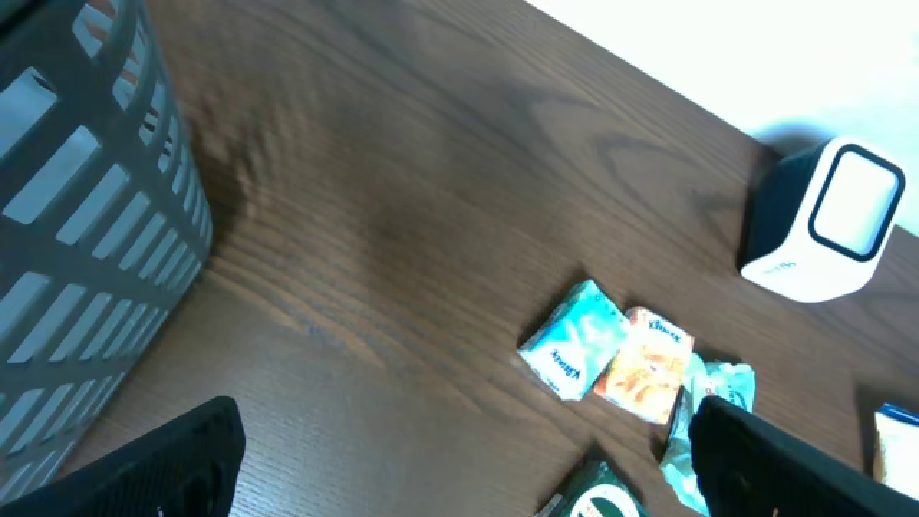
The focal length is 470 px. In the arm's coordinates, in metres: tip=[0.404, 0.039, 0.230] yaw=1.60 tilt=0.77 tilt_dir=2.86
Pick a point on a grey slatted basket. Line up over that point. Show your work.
Grey slatted basket: at (106, 229)
Going straight down, the gripper lands at: (359, 397)
Gap right in the image ≈ -0.106 m
Gap up in the image ≈ 0.061 m
Image right, in the arm's axes = (cos(yaw), sin(yaw)) = (cos(1.60), sin(1.60)) = (-0.029, 1.000)
Image up, in the arm's axes = (-sin(yaw), cos(yaw)) = (-1.000, -0.029)
Move = gap right × image right + gap up × image up = -0.106 × (-0.029, 1.000) + 0.061 × (-1.000, -0.029) = (-0.058, -0.108) m
New position = tip + move = (0.404, 0.039) + (-0.058, -0.108) = (0.346, -0.069) m
Distance to move = √((-0.058)² + (-0.108)²) = 0.123 m
Lined up already (within 0.02 m)? 0.123 ≥ 0.02, so no
